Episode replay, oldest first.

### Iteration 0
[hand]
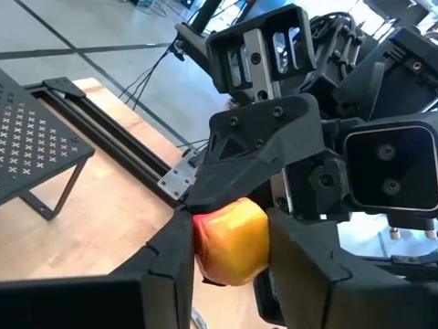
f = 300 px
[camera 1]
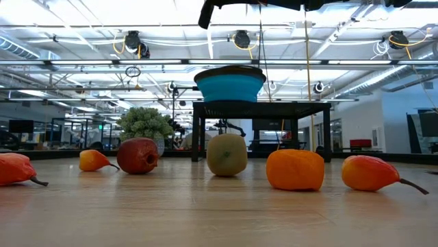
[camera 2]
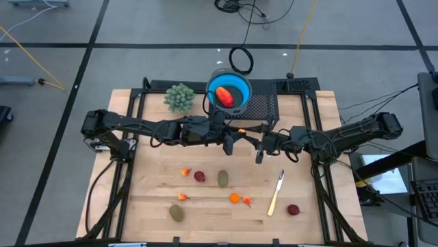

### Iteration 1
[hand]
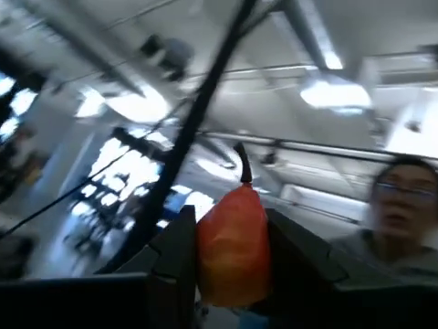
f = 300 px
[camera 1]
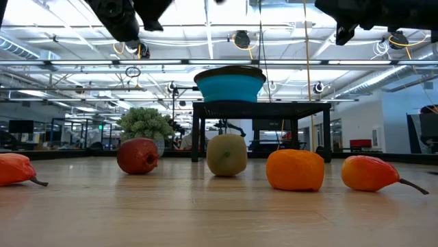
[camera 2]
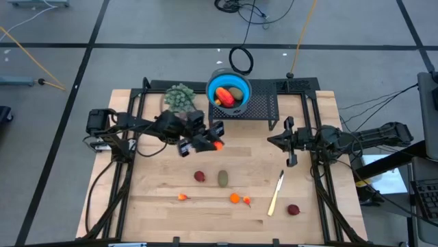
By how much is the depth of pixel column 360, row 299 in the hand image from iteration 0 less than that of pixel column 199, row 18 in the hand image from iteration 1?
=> 2671mm
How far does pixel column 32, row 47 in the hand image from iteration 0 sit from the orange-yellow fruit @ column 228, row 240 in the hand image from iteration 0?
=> 2636mm
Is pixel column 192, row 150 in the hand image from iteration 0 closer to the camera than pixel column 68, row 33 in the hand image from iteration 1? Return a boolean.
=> True
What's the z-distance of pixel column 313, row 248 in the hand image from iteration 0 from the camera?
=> 74mm
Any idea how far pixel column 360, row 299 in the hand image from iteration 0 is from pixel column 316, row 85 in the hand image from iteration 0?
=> 237mm
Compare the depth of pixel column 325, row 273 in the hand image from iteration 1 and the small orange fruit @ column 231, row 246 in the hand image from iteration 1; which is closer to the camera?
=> Pixel column 325, row 273 in the hand image from iteration 1
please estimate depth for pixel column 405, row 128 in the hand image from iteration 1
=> 2816mm
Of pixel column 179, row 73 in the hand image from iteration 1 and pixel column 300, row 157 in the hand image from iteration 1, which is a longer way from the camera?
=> Pixel column 300, row 157 in the hand image from iteration 1
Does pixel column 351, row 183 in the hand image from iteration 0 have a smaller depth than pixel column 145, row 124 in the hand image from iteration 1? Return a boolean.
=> True
